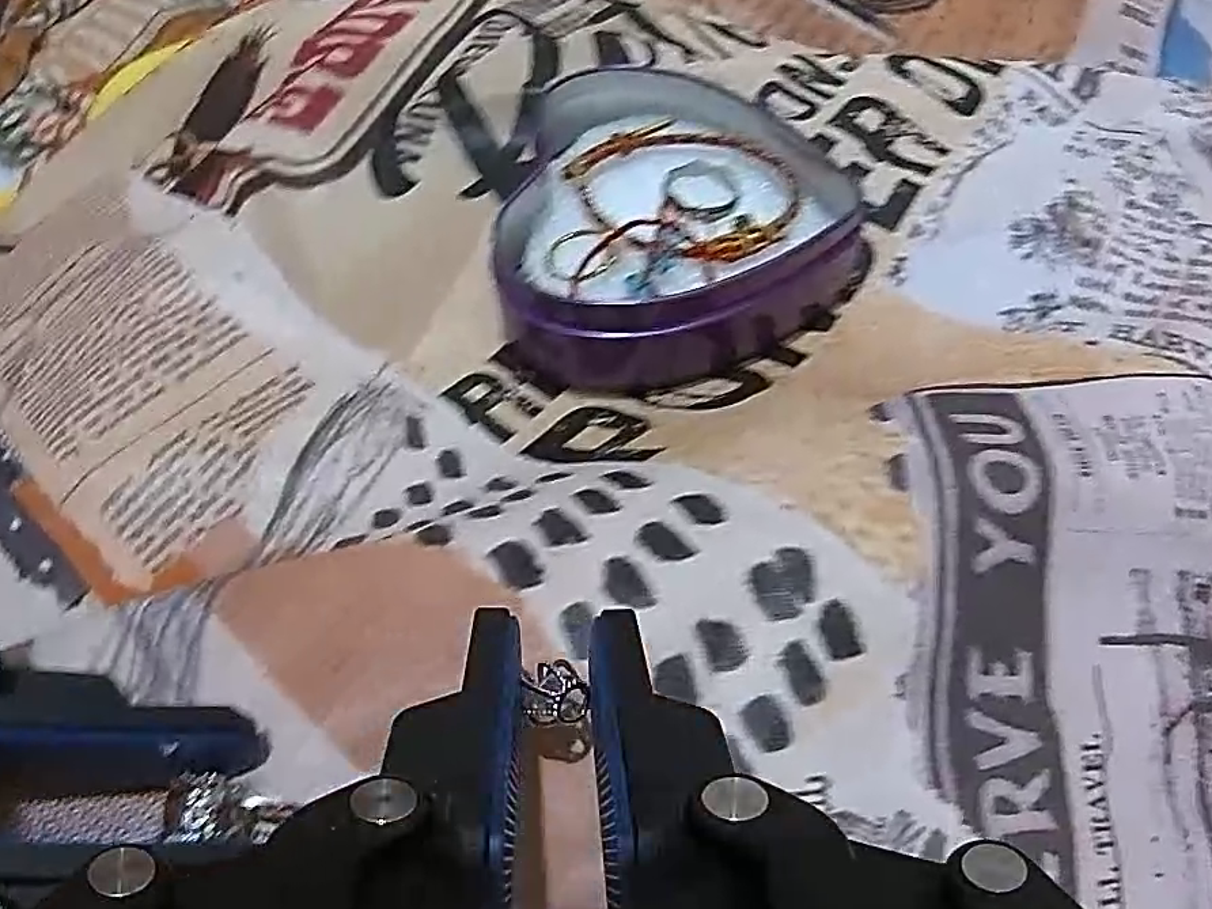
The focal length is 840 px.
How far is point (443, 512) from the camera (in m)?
0.187
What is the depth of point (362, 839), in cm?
7.2
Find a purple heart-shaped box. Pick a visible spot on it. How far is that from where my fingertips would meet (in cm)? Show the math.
Where the fingertips would meet: at (545, 663), depth ≈ 12.9 cm
Purple heart-shaped box: at (599, 345), depth ≈ 20.9 cm
Ahead = object depth - fingertip depth = 20.9 - 12.9 = 8.0 cm
Right of the fingertips ≈ 1.4 cm
Down from the fingertips ≈ -5.8 cm
Distance = √(ahead² + right² + down²) = √(8.0² + 1.4² + (-5.8)²) = 10.0 cm
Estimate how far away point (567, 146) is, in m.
0.237
